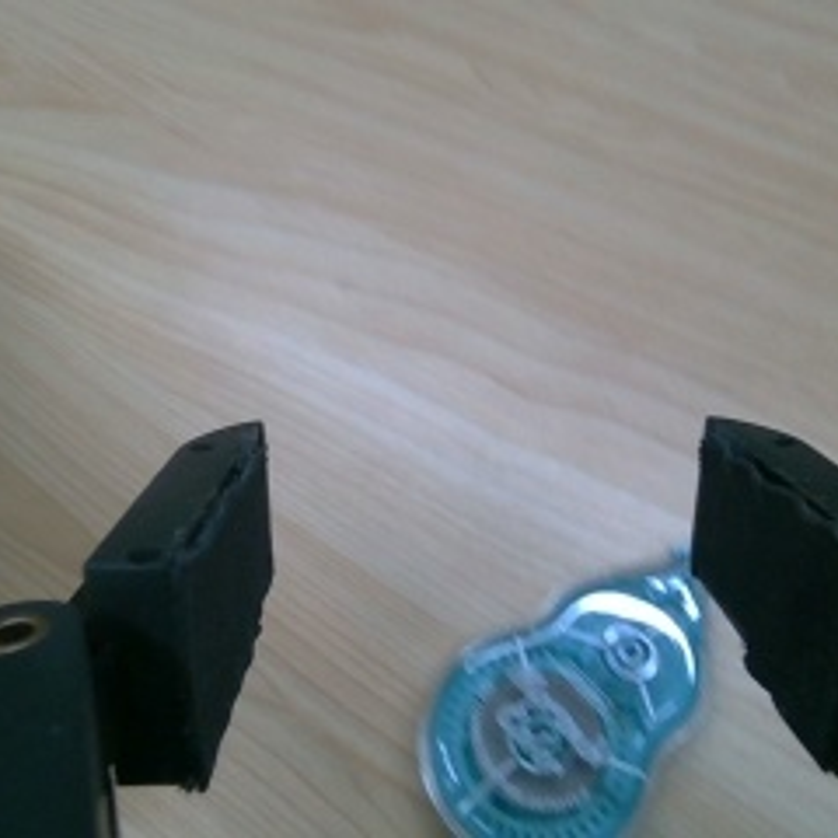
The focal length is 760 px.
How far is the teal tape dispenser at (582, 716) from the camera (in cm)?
18.2
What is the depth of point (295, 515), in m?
0.205
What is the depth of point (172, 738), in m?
0.072
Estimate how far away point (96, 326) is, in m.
0.237
